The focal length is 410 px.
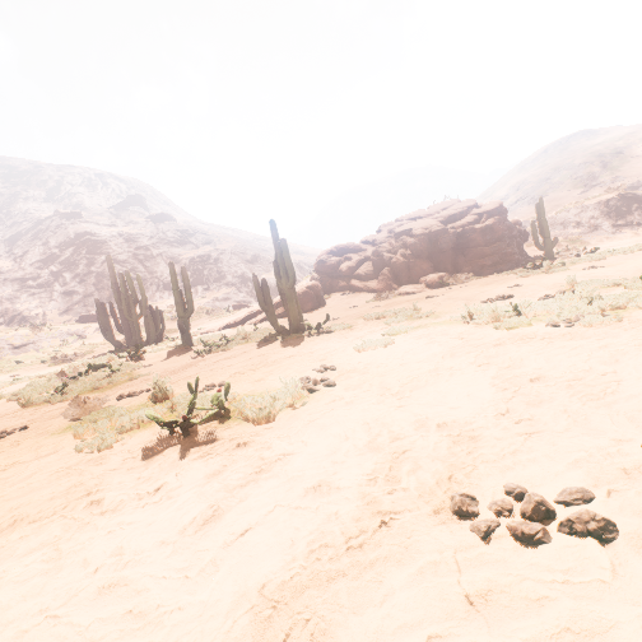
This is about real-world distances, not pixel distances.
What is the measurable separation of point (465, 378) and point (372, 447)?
6.26 feet

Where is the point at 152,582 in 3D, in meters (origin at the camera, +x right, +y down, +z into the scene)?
(-0.96, 1.48, 2.28)

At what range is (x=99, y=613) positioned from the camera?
2.14 metres

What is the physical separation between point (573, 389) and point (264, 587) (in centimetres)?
337

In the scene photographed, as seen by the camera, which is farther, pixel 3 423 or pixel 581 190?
pixel 581 190

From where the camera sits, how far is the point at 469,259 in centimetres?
2220

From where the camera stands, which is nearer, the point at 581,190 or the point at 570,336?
the point at 570,336

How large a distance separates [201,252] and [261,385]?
54.2 meters

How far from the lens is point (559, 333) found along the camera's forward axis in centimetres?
639

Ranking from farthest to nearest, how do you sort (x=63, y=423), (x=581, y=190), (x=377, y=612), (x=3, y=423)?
1. (x=581, y=190)
2. (x=3, y=423)
3. (x=63, y=423)
4. (x=377, y=612)

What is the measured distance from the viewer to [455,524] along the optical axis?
7.81ft

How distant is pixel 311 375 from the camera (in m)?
6.93

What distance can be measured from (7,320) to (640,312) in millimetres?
55382

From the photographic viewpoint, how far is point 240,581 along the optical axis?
220cm

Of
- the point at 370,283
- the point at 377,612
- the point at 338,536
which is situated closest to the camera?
the point at 377,612

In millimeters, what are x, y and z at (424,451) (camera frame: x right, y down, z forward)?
(809, 1029, 3325)

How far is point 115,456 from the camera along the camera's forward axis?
451 centimetres

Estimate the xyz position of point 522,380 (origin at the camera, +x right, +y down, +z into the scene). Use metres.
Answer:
(2.12, 0.62, 4.52)

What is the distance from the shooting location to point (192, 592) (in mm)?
2173

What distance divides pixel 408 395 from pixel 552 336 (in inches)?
112

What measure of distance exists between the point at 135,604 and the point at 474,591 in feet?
5.51

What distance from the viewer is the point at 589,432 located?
3.16 m

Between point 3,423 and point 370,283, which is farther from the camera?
point 370,283
